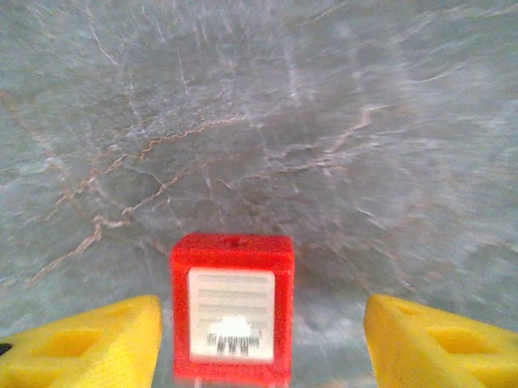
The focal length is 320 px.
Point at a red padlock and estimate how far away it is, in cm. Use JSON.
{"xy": [232, 279], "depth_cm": 9.7}
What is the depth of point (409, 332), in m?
0.07
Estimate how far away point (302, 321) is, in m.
0.12
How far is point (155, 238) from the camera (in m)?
0.12
